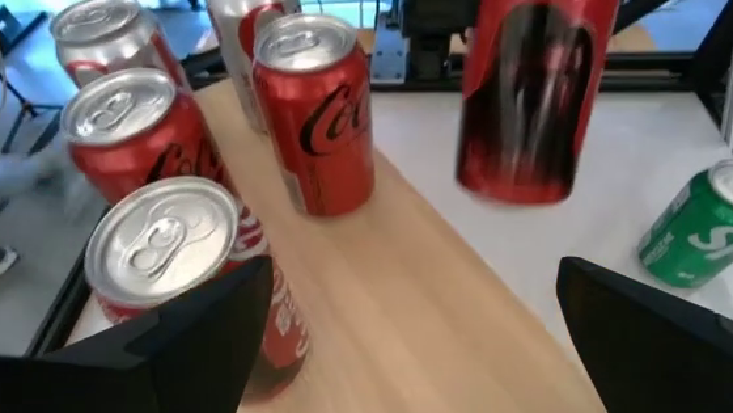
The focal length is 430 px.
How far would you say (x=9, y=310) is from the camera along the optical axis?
1.368 m

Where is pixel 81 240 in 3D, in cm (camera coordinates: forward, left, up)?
(152.0, 103.9, -12.4)

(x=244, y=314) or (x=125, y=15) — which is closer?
(x=244, y=314)

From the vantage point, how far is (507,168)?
210 mm

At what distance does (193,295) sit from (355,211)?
22.5 centimetres

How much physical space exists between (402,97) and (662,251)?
1.195ft

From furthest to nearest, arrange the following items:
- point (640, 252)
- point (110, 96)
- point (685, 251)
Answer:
point (640, 252) > point (685, 251) > point (110, 96)

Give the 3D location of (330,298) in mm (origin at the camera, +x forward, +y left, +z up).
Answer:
(265, 23, -57)

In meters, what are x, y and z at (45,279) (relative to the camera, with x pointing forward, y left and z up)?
(1.430, 1.106, -0.252)

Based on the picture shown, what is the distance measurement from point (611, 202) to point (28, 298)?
5.591 feet

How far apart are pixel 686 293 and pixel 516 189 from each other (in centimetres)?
31.4

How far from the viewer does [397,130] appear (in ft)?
1.849

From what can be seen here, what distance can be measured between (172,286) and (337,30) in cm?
15.1

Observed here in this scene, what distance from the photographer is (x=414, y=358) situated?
9.45 inches

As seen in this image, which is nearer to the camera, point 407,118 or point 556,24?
point 556,24

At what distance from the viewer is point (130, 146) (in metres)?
0.188

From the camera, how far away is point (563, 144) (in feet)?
0.655

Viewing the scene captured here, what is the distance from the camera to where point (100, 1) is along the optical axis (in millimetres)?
261

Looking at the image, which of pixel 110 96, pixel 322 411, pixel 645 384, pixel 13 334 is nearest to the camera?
pixel 645 384

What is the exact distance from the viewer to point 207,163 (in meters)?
0.221

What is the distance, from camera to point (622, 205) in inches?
18.62

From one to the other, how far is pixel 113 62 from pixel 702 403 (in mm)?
294
